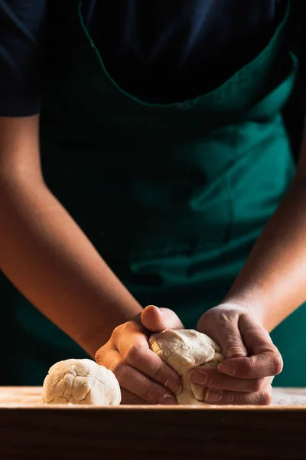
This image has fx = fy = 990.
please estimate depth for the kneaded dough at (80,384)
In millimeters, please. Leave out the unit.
949
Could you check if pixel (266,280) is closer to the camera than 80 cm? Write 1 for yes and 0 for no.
0
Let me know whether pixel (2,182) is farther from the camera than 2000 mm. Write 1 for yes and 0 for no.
0
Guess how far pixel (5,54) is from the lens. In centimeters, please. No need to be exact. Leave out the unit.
120
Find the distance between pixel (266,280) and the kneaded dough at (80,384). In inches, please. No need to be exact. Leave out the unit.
12
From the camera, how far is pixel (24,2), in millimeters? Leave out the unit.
1181
